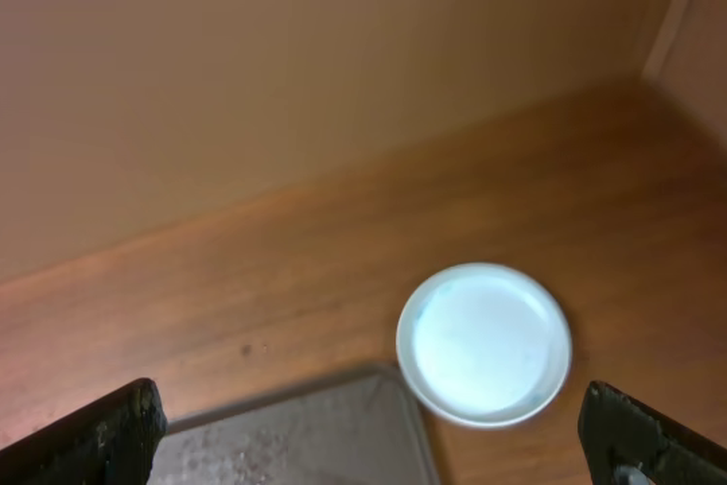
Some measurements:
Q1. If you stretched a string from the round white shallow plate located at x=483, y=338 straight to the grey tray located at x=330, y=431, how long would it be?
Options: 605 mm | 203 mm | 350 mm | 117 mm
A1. 203 mm

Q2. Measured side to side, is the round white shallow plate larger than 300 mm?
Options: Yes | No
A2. No

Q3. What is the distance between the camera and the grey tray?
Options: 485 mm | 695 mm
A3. 485 mm

